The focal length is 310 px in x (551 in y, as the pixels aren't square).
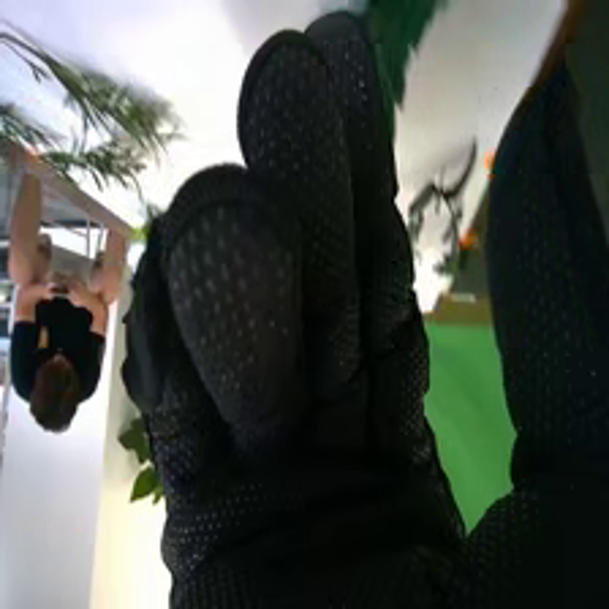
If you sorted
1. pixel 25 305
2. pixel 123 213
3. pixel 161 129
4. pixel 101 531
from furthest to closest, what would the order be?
pixel 101 531 > pixel 25 305 > pixel 123 213 > pixel 161 129

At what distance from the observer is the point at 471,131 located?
0.530 ft

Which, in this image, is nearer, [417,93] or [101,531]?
[417,93]

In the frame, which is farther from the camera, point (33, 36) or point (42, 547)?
point (42, 547)

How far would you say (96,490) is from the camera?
2.823 metres

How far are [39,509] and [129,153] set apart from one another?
3.792 m

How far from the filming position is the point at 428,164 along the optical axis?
183 mm

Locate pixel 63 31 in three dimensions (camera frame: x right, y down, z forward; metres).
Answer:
(-0.108, -0.068, 0.135)

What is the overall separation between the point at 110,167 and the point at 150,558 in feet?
12.665

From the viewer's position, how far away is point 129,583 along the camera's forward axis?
3.064m

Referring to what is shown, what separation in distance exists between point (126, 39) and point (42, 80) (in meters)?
0.054

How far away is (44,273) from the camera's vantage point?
1.918 metres

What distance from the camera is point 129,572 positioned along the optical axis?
3064 millimetres

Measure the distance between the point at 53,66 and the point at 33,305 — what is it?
7.659ft

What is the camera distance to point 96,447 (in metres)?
2.878

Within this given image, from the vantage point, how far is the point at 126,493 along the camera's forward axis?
305.0cm

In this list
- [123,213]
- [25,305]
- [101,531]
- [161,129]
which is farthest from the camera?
[101,531]

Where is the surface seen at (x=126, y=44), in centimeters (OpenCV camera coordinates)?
(-8.2, -6.5, 13.7)

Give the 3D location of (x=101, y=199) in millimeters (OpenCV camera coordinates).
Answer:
(-175, -49, 260)

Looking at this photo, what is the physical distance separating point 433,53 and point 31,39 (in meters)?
0.179

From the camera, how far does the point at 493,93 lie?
0.467ft

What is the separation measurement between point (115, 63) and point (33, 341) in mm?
2375

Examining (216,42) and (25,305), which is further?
(25,305)
